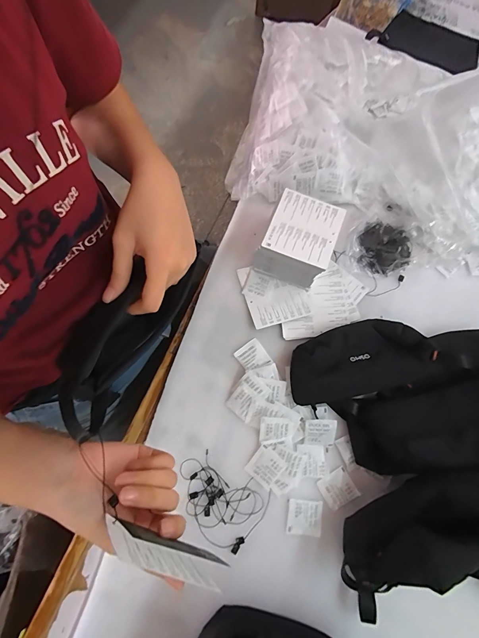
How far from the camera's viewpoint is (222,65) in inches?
64.61

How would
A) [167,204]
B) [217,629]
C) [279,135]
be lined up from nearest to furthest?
[167,204]
[217,629]
[279,135]

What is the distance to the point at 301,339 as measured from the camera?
0.447 m

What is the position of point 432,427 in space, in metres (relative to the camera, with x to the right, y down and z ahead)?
(0.220, 0.125, 0.358)

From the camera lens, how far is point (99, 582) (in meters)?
0.359

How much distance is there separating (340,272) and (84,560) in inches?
19.80

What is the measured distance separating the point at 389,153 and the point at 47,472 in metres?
0.641

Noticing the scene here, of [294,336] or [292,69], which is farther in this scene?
[292,69]

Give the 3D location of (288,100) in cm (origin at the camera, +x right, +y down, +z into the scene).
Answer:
(7.7, -34.3, 49.3)

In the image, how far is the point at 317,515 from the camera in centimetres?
38.9

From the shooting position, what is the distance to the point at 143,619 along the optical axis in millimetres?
348

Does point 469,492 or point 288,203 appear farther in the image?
point 288,203

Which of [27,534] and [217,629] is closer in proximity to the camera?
[217,629]

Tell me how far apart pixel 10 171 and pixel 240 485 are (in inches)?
15.40

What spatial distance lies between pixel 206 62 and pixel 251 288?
181.2 cm

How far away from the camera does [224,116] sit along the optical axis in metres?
1.519

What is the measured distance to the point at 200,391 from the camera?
0.428 meters

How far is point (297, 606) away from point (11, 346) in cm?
42.8

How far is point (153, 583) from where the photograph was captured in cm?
35.9

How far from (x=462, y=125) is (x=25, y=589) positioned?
3.363ft

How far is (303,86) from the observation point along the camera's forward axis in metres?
0.498

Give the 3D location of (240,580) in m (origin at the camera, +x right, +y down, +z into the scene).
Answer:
(0.001, 0.309, 0.370)

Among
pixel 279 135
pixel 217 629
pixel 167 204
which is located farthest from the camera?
pixel 279 135
